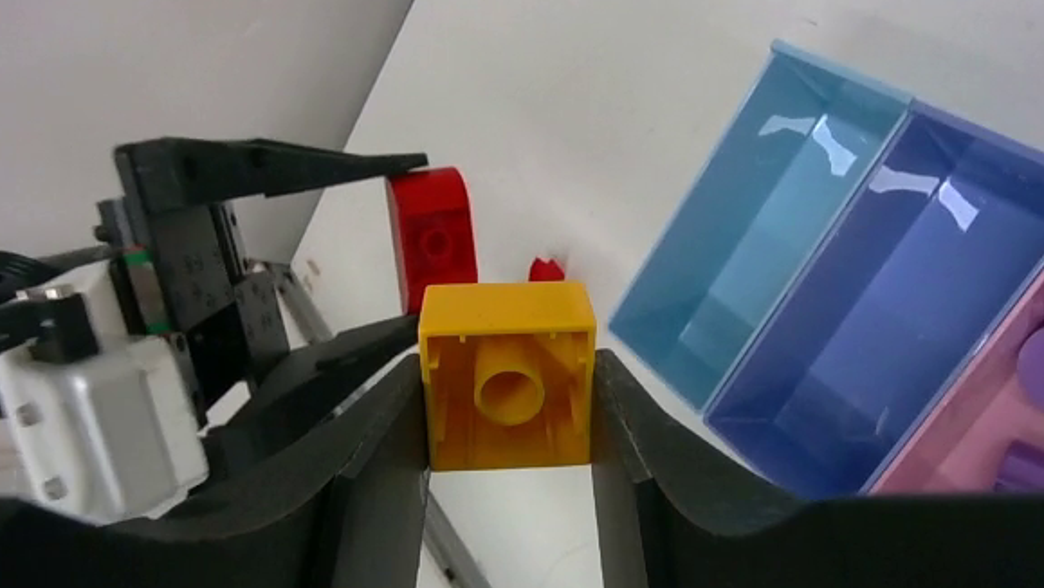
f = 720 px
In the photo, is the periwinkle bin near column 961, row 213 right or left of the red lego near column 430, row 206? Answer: right
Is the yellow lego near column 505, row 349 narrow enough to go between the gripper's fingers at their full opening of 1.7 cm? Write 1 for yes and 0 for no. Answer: 0
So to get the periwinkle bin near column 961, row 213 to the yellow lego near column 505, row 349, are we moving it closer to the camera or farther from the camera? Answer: closer
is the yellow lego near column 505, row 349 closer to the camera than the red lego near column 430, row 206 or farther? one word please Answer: closer
